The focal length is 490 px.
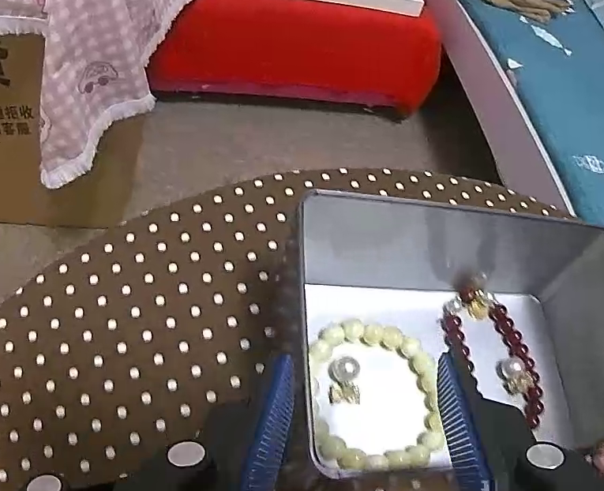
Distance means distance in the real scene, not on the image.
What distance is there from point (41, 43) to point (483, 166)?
1221 millimetres

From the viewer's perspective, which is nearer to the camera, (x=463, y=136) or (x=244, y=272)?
(x=244, y=272)

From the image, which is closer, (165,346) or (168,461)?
(168,461)

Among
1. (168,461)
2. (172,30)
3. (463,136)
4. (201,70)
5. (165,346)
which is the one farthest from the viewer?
(463,136)

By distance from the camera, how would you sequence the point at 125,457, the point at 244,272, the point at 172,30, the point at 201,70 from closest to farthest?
1. the point at 125,457
2. the point at 244,272
3. the point at 172,30
4. the point at 201,70

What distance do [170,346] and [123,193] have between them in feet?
3.053

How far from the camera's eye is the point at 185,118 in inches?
49.55

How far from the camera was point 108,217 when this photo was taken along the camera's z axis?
103.6 cm

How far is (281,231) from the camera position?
9.49 inches

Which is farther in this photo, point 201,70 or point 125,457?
point 201,70

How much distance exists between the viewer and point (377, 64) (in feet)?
3.982

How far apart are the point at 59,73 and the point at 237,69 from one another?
65.3 cm

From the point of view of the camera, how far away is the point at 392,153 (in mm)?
1342

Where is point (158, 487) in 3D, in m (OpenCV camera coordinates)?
(-0.025, 0.039, 0.071)

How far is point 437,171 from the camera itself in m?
1.338

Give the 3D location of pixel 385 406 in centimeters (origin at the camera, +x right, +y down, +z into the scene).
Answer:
(3.4, 6.8, 19.7)

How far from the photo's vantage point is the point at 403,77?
1.260 meters

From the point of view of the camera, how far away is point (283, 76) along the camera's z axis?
1217 millimetres

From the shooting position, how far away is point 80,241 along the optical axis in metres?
1.016

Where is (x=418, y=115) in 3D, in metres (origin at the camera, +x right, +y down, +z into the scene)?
(0.359, -0.407, 1.459)

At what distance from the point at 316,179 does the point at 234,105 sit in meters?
1.128

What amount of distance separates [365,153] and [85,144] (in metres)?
0.815

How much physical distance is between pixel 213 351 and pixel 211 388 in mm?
16
